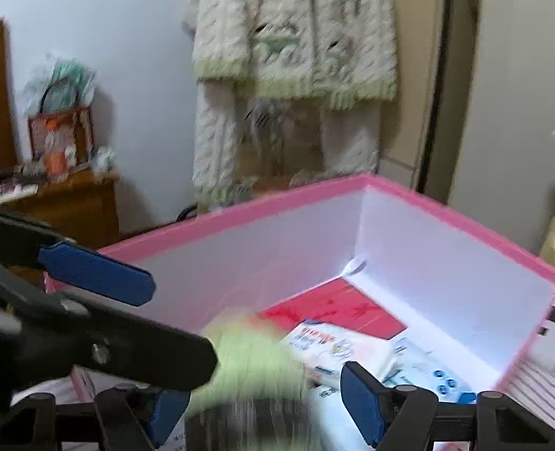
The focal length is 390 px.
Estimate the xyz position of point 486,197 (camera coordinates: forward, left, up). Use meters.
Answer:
(0.886, -0.521, 0.086)

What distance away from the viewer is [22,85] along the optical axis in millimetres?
1100

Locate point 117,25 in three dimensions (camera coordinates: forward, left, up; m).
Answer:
(1.200, 0.559, 0.746)

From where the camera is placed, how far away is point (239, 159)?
1.080 m

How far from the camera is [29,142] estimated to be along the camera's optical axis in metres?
1.185

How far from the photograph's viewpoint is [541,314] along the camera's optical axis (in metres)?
0.240

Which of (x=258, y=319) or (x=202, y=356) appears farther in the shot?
(x=258, y=319)

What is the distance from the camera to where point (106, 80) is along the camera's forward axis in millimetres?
1273

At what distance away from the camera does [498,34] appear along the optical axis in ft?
2.421

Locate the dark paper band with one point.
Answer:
[249,426]

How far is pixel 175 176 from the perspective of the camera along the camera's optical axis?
63.13 inches

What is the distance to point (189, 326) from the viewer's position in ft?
0.964

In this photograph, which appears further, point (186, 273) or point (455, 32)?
point (455, 32)

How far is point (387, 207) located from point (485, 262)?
4.17 inches

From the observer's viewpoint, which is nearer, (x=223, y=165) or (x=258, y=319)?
(x=258, y=319)

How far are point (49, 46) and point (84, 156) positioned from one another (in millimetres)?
461

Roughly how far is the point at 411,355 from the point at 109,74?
1.394m

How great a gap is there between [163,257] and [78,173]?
0.968 meters
